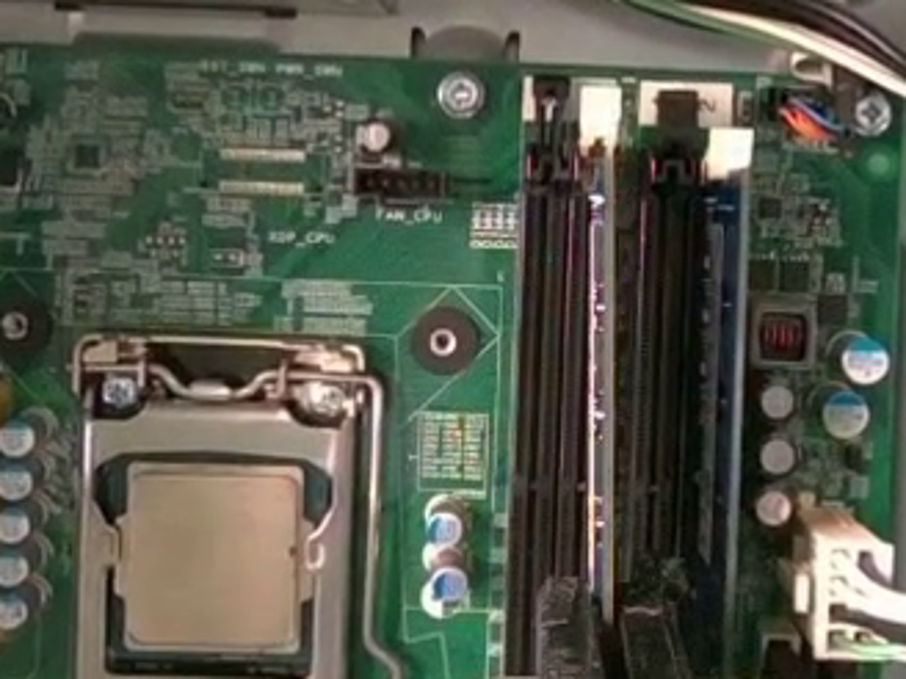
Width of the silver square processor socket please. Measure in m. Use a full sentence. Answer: The silver square processor socket has a width of 0.031 metres.
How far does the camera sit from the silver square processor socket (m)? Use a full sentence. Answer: The silver square processor socket lies at roughly 0.187 metres from the camera.
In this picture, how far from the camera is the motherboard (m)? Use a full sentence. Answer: The distance between the lens and the motherboard is 0.189 metres.
